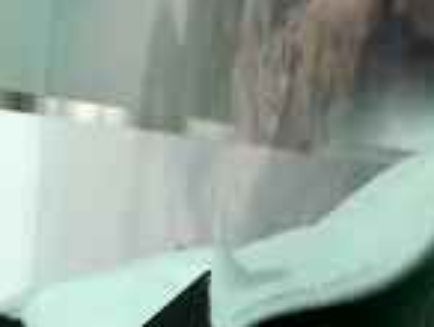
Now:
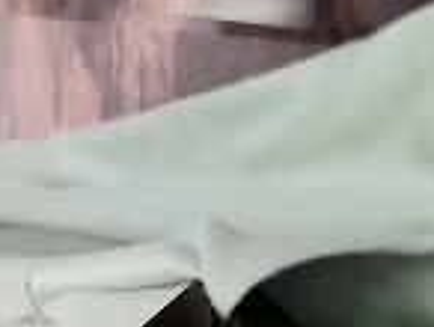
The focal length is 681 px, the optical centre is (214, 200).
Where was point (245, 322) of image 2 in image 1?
on the gripper
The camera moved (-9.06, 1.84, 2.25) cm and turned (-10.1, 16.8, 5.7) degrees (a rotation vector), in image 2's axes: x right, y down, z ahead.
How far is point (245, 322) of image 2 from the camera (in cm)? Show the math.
Same point in image 1: it moves with the camera, so can't triangulate
Depth ~ 16.0 cm
